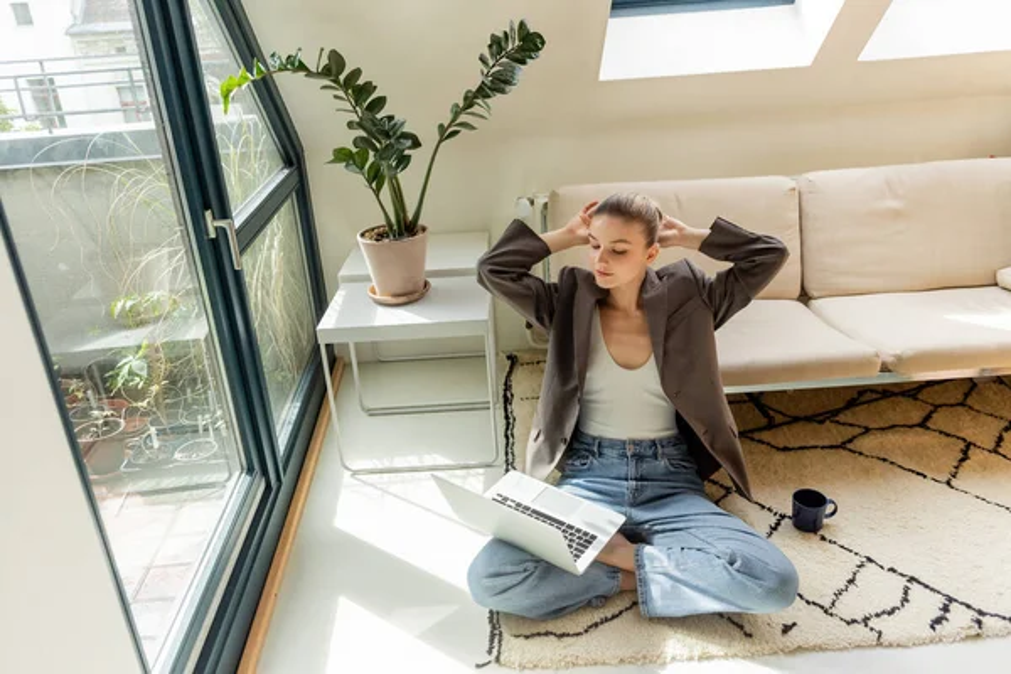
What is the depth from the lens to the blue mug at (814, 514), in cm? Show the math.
Edges: (791, 510), (837, 510)
Real span parallel to the image plane ≈ 11.8 cm
Apparent span = 837 − 791 = 46 px
Focal length ≈ 780 px
Depth = focal length × real span ÷ apparent span = 780 × 11.8 ÷ 46 = 200.1 cm
